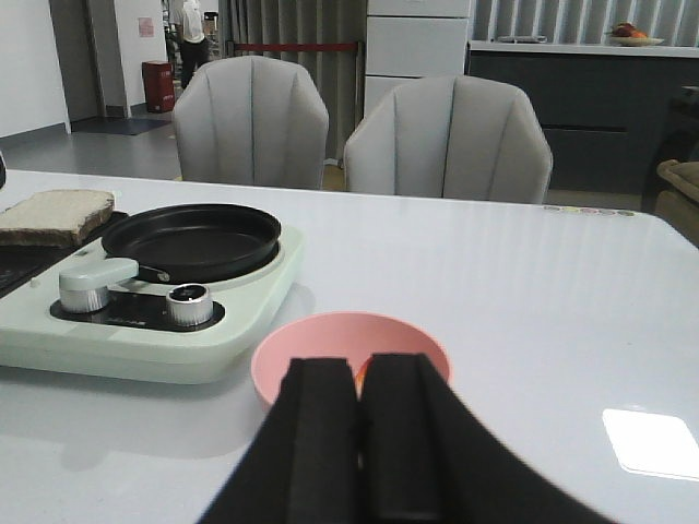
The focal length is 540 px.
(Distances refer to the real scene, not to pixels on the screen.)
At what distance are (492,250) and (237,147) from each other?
50.13 inches

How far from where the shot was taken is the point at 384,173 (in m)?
1.320

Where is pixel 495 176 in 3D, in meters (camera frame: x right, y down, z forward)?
(0.351, -0.173, 1.273)

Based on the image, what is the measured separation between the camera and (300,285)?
587 millimetres

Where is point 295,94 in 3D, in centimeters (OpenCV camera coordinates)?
(-16.6, -50.0, 173.9)

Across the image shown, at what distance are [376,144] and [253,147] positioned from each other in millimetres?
651

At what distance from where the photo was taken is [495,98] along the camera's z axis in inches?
50.47

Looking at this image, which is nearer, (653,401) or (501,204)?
(653,401)

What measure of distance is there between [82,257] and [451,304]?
0.363 meters

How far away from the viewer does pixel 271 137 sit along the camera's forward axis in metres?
1.792

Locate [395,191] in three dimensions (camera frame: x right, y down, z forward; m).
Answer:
(0.123, -0.145, 1.348)

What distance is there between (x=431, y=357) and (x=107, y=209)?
0.403 metres

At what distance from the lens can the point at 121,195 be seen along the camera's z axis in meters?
0.871

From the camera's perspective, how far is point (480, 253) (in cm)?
69.0

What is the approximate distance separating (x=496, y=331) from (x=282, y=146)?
139.0cm

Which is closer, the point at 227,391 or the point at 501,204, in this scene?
the point at 227,391

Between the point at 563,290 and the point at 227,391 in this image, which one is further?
the point at 563,290

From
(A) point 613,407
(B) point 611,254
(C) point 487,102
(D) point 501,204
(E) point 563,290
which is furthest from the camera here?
(C) point 487,102

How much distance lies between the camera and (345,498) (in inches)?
2.89

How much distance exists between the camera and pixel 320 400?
0.096 m

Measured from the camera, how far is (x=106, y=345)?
37.9 centimetres

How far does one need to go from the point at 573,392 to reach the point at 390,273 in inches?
9.78

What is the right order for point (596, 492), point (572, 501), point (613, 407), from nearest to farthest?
point (572, 501), point (596, 492), point (613, 407)
